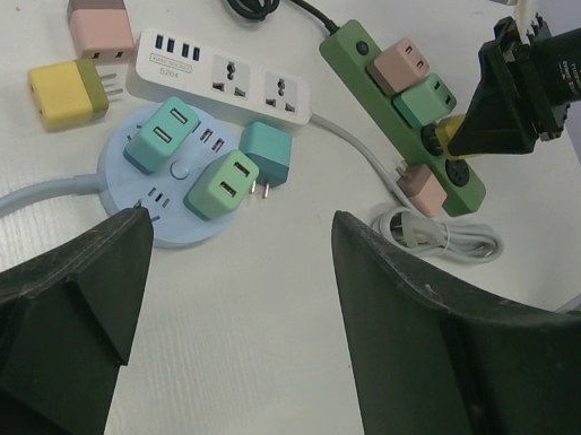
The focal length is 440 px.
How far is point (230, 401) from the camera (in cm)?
32.6
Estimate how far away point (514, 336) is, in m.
0.043
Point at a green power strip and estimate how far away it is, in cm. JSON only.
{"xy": [350, 50], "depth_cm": 44.8}
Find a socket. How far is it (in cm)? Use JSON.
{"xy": [211, 79], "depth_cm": 35.7}
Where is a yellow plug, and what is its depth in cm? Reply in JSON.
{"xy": [69, 93], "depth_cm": 30.4}
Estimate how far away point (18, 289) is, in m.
0.079
